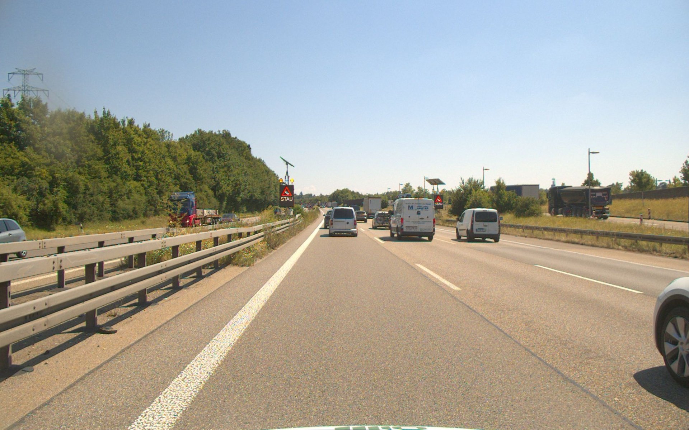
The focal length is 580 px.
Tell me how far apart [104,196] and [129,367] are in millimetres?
67023

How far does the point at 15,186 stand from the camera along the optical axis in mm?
51551

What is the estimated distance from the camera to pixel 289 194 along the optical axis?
5617 centimetres

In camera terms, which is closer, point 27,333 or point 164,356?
point 27,333

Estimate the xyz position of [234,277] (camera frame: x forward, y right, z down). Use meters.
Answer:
(13.50, -2.70, 1.48)

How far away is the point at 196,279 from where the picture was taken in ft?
42.6

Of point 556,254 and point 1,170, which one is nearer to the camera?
point 556,254

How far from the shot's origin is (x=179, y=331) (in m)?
7.42

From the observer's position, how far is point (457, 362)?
19.6 ft

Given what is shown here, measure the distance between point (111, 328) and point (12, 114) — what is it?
60.2 meters

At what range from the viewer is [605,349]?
665 centimetres

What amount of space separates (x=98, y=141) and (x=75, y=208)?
14355 millimetres

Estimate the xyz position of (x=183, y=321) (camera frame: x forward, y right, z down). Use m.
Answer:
(8.10, -2.32, 1.47)

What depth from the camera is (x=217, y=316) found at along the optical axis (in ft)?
27.7

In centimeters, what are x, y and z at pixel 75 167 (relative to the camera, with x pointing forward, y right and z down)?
(6331, -2998, -454)

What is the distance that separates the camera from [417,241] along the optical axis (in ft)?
98.5

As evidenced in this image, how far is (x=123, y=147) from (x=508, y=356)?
79976 millimetres

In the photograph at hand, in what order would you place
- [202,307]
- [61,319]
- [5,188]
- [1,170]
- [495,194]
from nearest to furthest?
[61,319], [202,307], [5,188], [1,170], [495,194]

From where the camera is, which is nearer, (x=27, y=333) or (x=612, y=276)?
(x=27, y=333)

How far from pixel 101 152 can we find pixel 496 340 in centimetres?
6841

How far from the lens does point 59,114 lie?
236 ft

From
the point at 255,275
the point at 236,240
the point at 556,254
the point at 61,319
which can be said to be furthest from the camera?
the point at 556,254

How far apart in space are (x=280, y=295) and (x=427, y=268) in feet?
20.5
